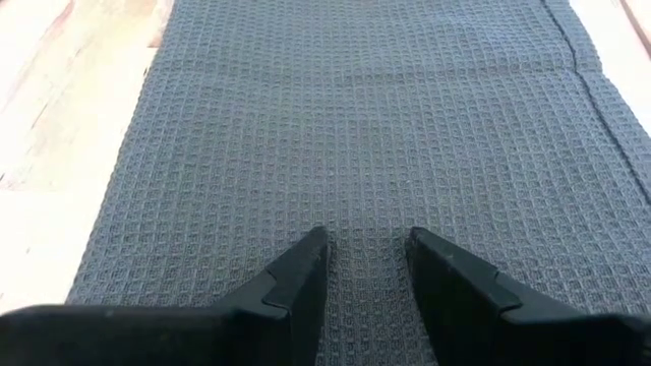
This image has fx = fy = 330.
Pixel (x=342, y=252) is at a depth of 11 centimeters.
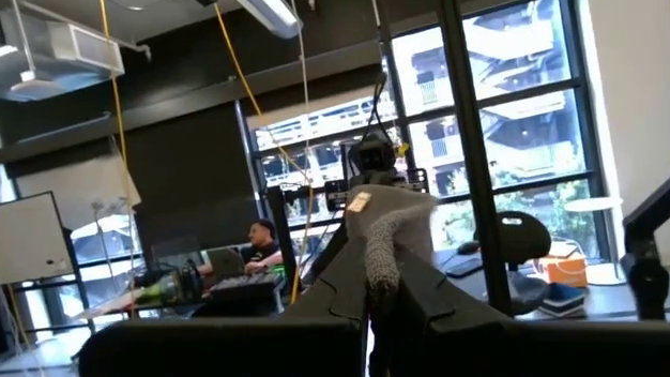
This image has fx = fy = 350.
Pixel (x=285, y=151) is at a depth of 302 centimeters.
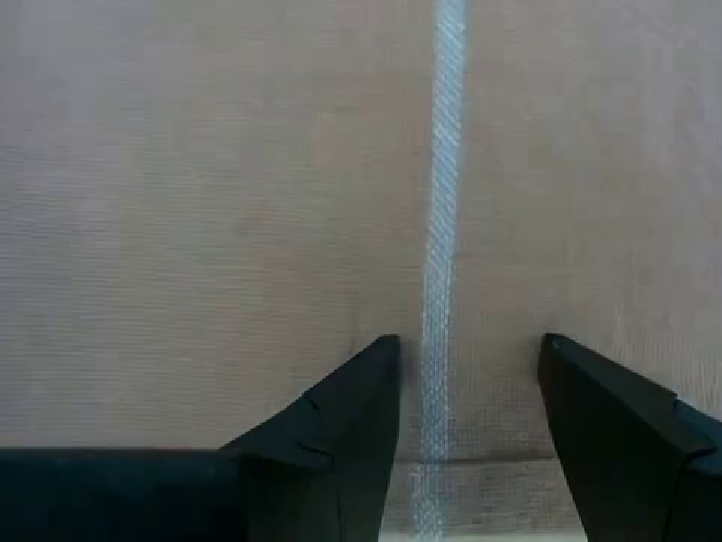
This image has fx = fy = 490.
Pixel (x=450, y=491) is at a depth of 11 centimeters.
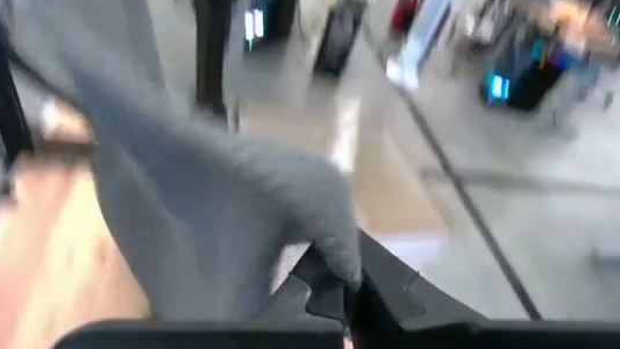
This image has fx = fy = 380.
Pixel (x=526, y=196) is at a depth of 253 centimeters.
